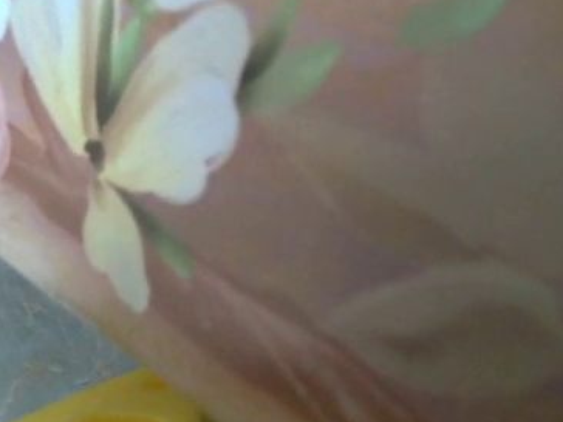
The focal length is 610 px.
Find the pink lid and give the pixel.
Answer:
[450, 170]

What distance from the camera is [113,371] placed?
236mm

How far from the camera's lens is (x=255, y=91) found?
0.187 feet

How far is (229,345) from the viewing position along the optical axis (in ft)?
0.213

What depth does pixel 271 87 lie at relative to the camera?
0.183 feet
